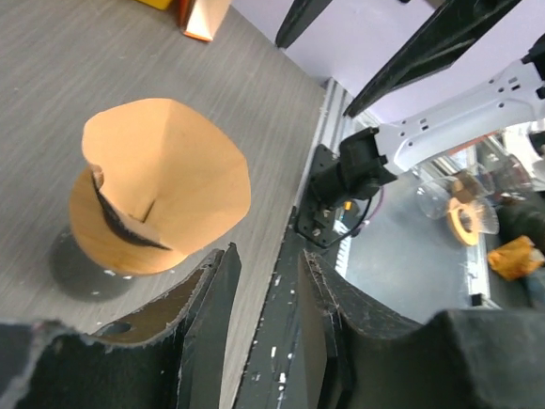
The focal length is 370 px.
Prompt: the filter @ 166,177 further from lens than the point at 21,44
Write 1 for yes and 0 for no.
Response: 0

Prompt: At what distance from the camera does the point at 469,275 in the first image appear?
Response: 85.1 centimetres.

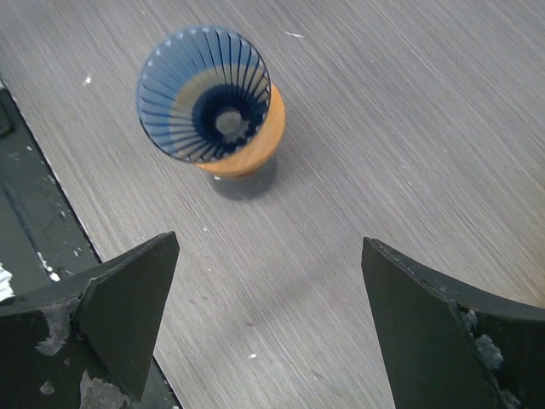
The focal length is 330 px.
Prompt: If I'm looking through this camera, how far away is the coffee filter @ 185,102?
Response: 26.7 centimetres.

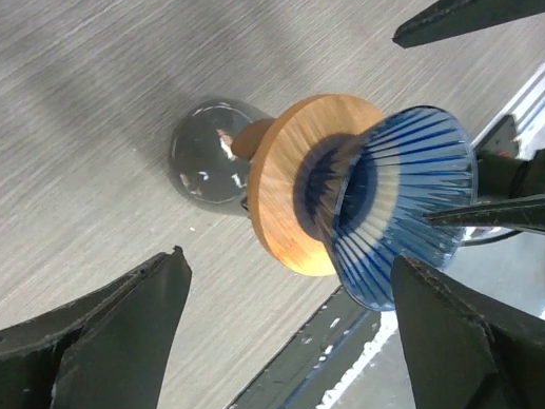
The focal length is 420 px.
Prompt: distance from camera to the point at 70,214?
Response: 28.9 centimetres.

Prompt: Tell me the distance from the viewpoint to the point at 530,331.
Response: 7.3 centimetres.

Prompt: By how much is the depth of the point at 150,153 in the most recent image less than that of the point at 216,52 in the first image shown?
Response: 30.7 centimetres.

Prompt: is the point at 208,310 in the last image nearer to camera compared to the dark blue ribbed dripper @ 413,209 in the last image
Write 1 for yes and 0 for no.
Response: 0

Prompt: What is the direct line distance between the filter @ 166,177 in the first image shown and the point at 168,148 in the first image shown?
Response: 2.4 centimetres.

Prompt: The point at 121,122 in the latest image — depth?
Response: 29.3 centimetres.

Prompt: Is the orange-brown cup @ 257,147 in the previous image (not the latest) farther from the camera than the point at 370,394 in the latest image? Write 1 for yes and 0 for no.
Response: 0

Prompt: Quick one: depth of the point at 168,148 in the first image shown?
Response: 27.0 centimetres.

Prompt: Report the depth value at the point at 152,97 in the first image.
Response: 50.3 centimetres.

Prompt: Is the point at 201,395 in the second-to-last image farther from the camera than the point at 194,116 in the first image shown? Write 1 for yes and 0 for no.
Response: 1

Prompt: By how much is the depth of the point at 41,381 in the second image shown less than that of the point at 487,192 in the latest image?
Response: 43.5 centimetres.

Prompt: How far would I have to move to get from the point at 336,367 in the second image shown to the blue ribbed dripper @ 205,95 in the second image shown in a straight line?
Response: 32.0 centimetres.

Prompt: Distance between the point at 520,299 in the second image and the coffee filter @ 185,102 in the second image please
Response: 42.1 centimetres.

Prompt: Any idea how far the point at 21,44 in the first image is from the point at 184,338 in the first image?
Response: 49.1 centimetres.

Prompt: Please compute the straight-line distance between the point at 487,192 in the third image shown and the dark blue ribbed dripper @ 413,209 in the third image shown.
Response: 34.0 centimetres.

